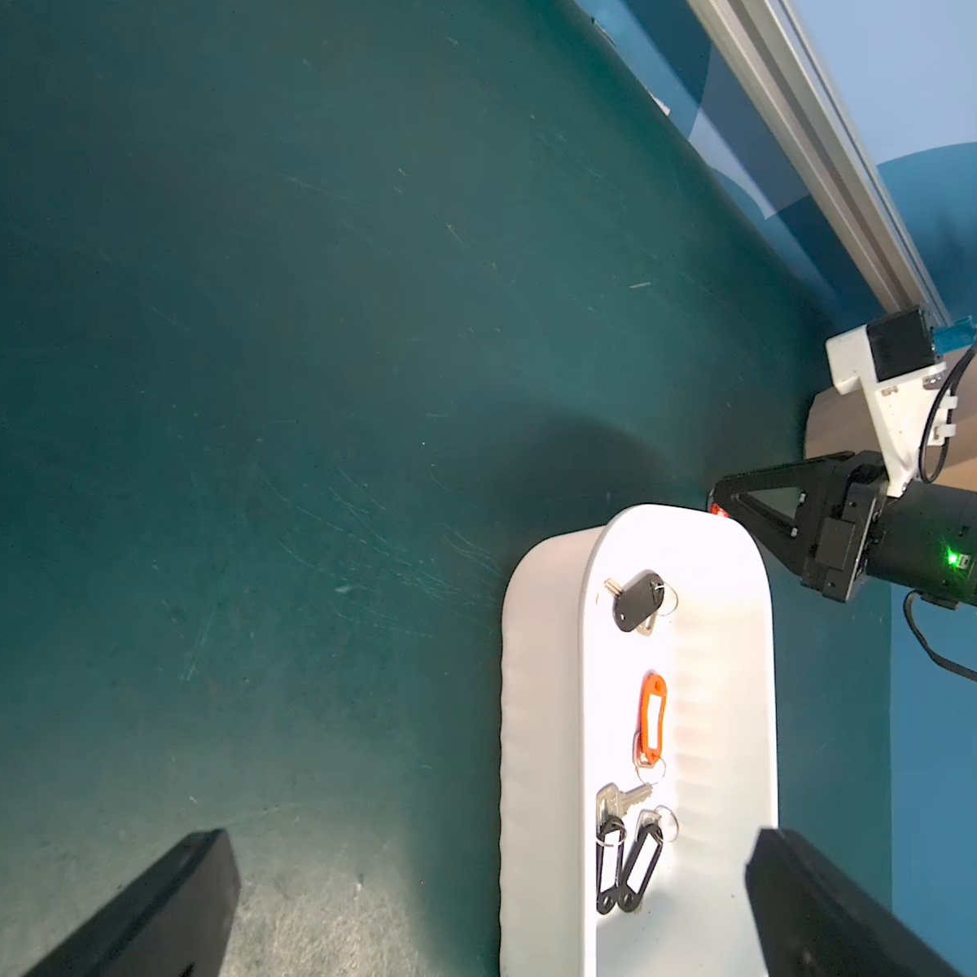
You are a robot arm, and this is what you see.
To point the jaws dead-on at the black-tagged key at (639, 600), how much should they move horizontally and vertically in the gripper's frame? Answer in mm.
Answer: It's 84 millimetres to the right and 96 millimetres down.
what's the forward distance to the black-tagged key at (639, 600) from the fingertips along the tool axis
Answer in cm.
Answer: About 20 centimetres, forward only.
